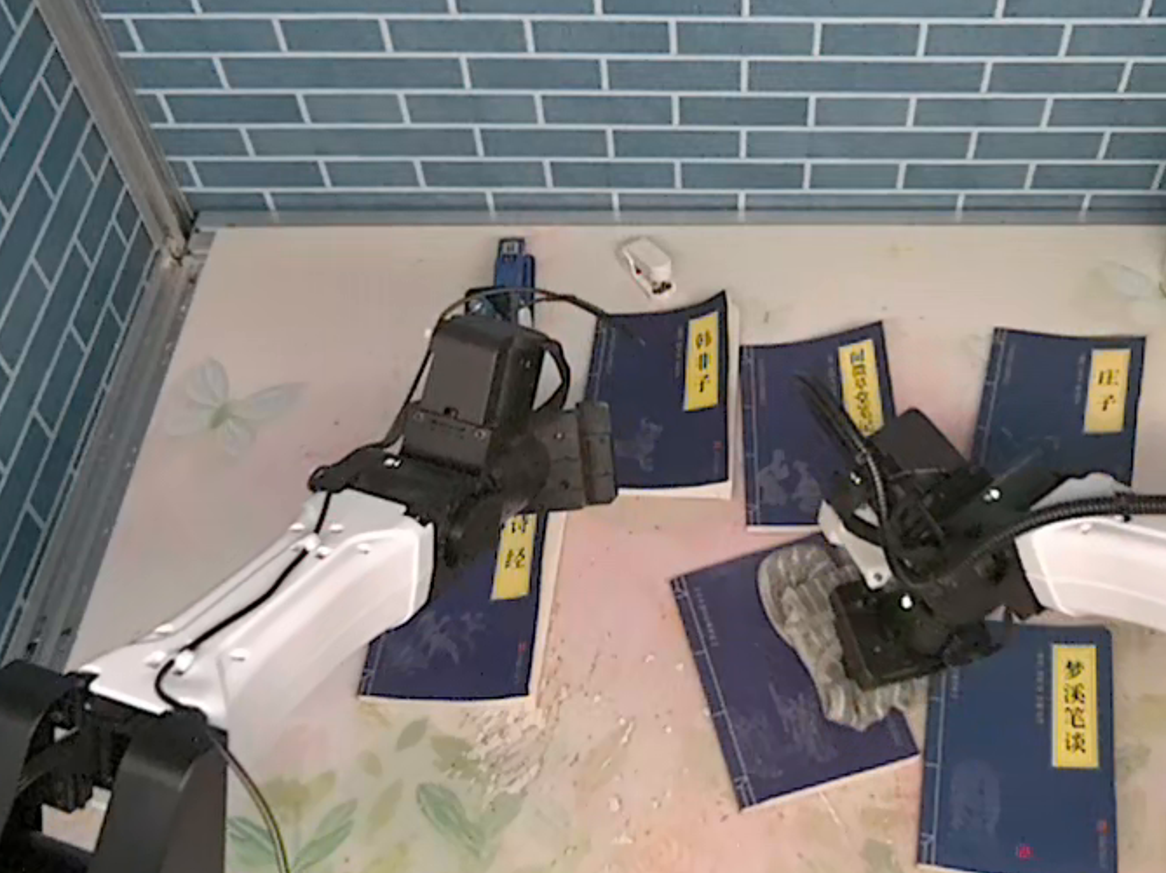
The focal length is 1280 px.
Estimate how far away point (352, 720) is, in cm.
92.1
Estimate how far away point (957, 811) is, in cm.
86.6
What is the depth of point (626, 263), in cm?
117.7
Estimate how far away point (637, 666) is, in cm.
94.6
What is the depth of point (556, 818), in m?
0.874
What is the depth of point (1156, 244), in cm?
124.0
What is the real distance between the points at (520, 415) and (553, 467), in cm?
10.6
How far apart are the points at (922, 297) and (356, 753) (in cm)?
62.0
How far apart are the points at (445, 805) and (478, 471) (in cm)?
31.5
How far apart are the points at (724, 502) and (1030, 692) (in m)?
0.276
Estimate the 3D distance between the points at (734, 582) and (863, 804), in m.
0.185
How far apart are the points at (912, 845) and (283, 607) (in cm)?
50.0
